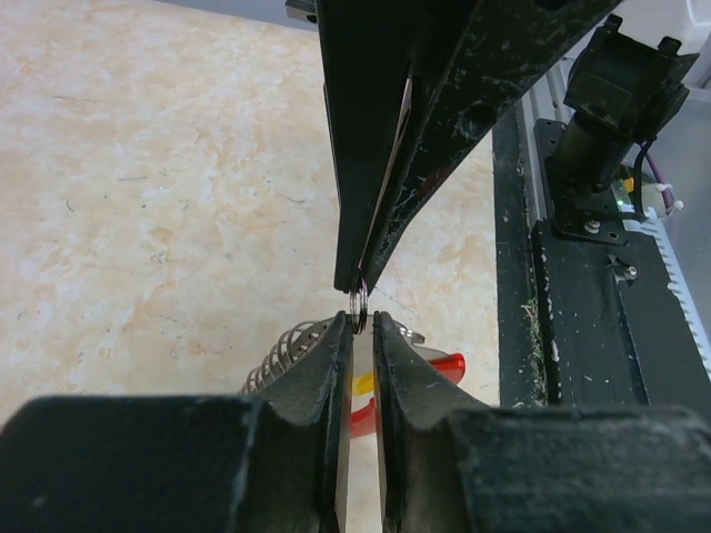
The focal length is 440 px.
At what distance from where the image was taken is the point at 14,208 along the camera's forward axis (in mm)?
348

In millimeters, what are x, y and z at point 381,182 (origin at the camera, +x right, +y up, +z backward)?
(5, 23, -117)

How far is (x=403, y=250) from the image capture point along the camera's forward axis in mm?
370

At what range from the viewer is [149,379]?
273mm

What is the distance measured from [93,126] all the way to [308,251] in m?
0.27

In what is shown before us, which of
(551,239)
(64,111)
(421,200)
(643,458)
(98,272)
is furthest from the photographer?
(64,111)

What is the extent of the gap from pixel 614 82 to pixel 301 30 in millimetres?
442

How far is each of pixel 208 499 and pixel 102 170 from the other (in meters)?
0.43

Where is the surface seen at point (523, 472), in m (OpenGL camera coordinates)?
(0.012, -0.015, -0.031)

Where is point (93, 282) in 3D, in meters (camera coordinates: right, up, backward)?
(-0.195, -0.011, -0.313)

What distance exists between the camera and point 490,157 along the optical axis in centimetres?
47.4

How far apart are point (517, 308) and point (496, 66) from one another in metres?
0.31

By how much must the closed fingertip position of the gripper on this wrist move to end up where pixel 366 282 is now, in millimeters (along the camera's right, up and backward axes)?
(1, 14, 3)

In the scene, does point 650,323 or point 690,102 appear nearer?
point 650,323

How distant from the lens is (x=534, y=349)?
1.113 feet

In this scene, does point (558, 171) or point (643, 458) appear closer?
point (643, 458)

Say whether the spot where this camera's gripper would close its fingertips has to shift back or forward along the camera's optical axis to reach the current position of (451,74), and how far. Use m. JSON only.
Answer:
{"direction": "back", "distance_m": 0.061}

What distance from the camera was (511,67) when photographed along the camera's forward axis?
84mm

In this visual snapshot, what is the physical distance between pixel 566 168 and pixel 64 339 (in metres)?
0.45

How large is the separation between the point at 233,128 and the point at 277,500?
0.46 metres

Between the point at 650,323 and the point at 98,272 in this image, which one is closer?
the point at 98,272

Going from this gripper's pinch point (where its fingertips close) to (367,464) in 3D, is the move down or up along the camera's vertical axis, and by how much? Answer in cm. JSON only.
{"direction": "down", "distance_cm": 9.8}

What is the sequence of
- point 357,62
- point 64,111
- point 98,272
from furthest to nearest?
point 64,111, point 98,272, point 357,62

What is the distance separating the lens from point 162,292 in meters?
0.32

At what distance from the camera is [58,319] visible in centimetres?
29.1

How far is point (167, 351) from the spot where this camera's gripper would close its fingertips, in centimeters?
19.2

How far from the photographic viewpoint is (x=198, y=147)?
1.396 ft
